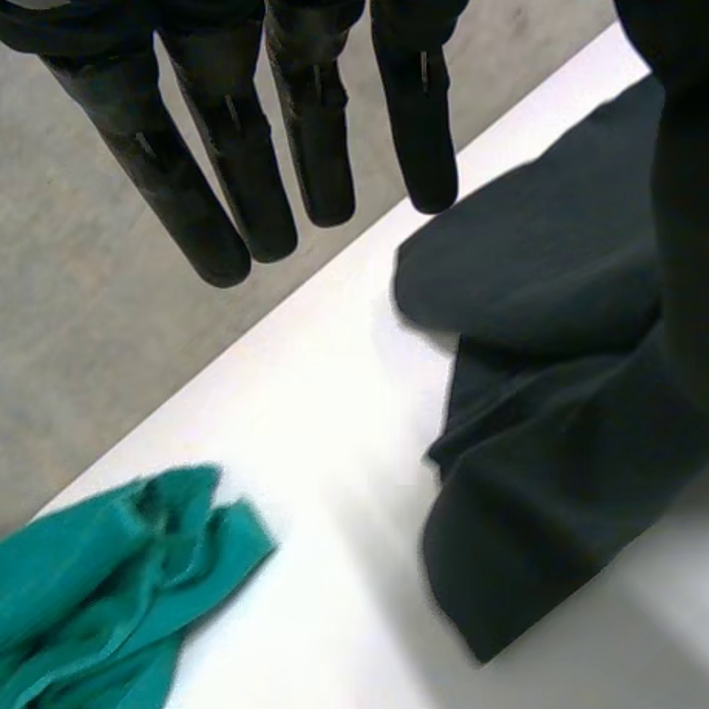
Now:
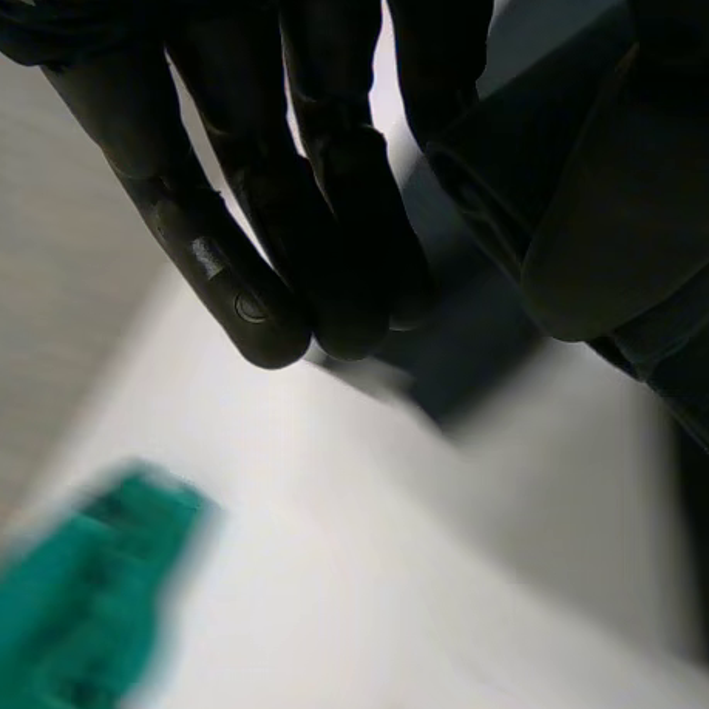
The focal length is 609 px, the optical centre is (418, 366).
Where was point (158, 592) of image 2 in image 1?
[180, 629]
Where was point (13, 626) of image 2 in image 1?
[5, 610]
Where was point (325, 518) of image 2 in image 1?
[423, 615]
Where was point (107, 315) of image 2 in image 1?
[225, 302]
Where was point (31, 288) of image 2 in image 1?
[164, 251]
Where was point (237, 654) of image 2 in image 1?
out of view
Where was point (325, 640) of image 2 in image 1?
out of view
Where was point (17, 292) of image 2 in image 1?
[150, 252]
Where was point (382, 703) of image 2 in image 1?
out of view
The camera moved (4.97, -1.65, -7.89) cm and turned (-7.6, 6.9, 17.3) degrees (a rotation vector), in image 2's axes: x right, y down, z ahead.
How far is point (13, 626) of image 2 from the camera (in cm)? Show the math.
Match in image 1: (5, 610)
Lens distortion: small
With the camera's turn undone = (5, 610) rotated by (7.6, -6.9, -17.3) degrees = (3, 661)
Shift in y = 661 - 626 = 35 px
Pixels from centre = 661 - 366 = 295 px
Depth = (focal length * move down - pixels from centre * move ahead) / shift = (609 * (-1.65) - 295 * (-7.89)) / 35 = (-1004.85 - (-2327.55)) / 35 = 1322.7 / 35 = 37.8 cm
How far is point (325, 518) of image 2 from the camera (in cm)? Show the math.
Match in image 1: (423, 615)
Lens distortion: small
With the camera's turn undone = (423, 615) rotated by (7.6, -6.9, -17.3) degrees = (411, 525)
Shift in x = 411 - 325 = 86 px
Pixels from centre = 411 - 418 = -7 px
Depth = (focal length * move right - pixels from centre * move ahead) / shift = (609 * 4.97 - (-7) * (-7.89)) / 86 = (3026.73 - 55.23) / 86 = 2971.5 / 86 = 34.6 cm
